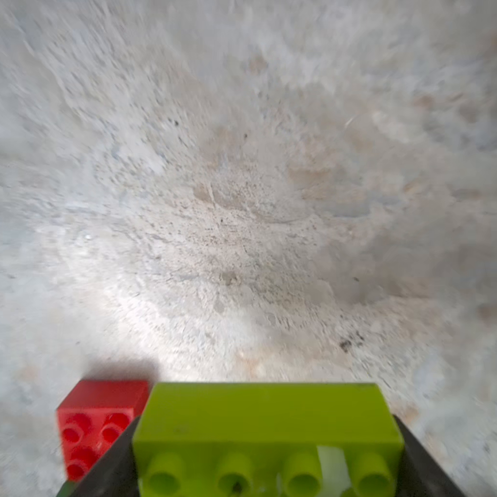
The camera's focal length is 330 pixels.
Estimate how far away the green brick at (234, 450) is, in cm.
7.2
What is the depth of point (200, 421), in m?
0.073
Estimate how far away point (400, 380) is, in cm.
15.0
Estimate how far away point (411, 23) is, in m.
0.120
